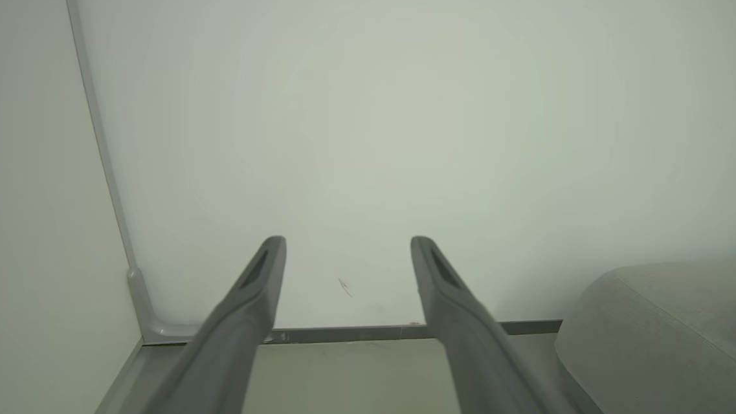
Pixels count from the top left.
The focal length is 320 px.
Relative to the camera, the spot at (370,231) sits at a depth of 75.9cm.
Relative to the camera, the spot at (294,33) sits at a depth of 61.1cm.
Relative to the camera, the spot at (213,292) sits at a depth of 76.4cm.
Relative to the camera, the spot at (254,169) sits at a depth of 68.4cm.
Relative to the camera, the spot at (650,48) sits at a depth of 66.8cm.
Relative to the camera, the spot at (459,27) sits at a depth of 63.2cm.
